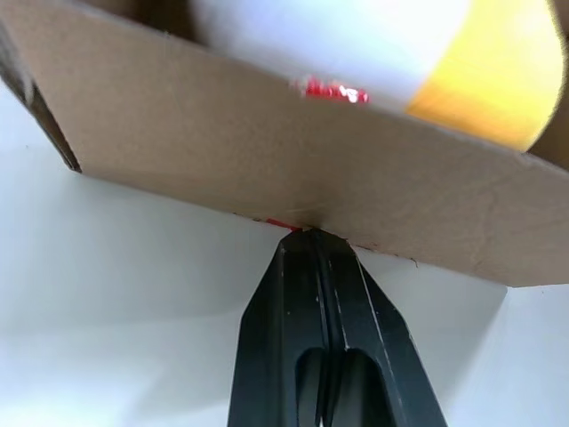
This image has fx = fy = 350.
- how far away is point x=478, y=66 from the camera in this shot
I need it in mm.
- Its depth is about 65 mm.
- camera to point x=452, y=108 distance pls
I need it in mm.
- I'd estimate 63 mm.
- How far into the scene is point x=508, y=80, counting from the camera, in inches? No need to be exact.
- 3 in.
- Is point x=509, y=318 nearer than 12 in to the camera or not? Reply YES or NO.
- YES.
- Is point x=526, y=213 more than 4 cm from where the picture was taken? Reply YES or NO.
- YES.
